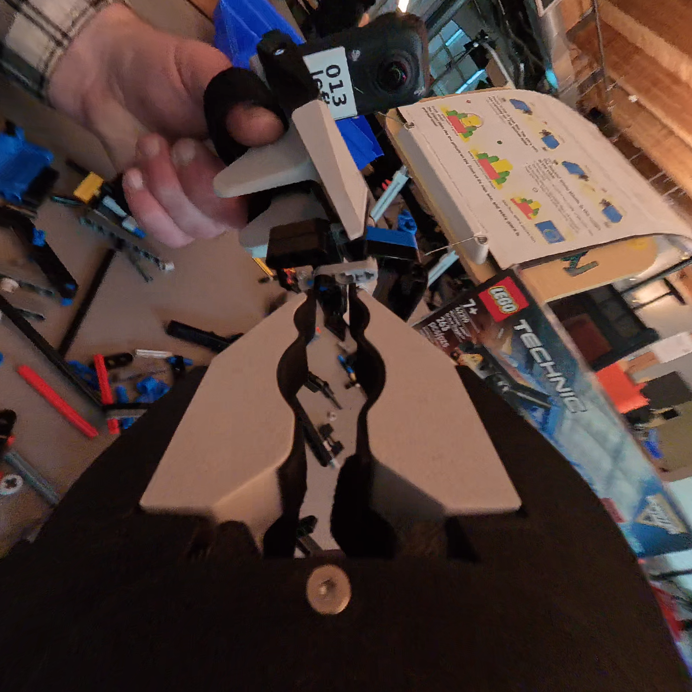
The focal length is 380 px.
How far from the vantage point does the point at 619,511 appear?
32.5 cm

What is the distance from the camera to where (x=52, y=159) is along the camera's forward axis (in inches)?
9.64

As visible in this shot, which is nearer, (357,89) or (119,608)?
(119,608)

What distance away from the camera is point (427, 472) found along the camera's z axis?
0.232ft

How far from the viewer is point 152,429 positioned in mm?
76

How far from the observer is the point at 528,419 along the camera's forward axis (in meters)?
0.339

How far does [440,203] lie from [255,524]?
433 mm

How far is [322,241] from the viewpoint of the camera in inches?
5.16

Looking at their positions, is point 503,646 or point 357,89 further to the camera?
point 357,89

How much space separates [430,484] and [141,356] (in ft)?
0.710

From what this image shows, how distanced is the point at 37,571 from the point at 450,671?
2.25 inches

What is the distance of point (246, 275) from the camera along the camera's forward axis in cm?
35.7

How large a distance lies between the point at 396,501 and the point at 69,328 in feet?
0.699

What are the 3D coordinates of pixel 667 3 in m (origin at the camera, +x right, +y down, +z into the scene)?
(3.413, -3.645, 3.945)

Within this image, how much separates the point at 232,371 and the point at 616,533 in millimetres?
80

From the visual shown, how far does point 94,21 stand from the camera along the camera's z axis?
192 mm

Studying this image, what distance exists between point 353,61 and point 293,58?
0.082 m

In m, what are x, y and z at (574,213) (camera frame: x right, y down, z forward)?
(0.266, -0.156, 0.441)

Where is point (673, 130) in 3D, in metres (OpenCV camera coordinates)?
(4.248, -2.818, 4.907)

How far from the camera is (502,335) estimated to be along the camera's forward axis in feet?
1.097
